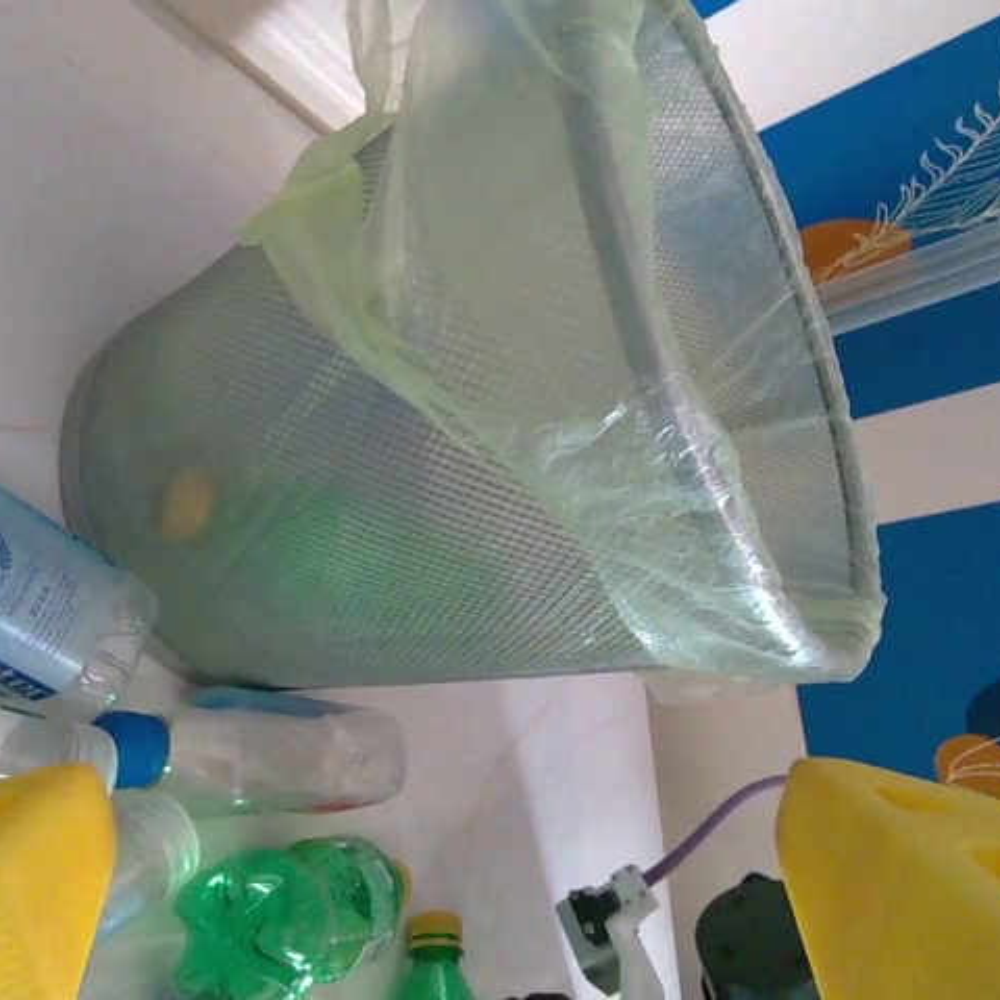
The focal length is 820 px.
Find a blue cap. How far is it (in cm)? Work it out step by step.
Position in the image: (140, 734)
Edge pixels: (126, 710), (151, 785)
Size in pixels = √((151 - 126)² + (785 - 710)²) = 79 px
Actual size ≈ 3.1 cm
Depth = focal length · actual size / size in pixels = 820 · 3.1 / 79 = 32.2 cm
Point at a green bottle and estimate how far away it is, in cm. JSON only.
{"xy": [444, 938], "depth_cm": 46.2}
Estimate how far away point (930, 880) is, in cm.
6.7
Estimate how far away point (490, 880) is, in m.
0.55
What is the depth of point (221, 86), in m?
0.52
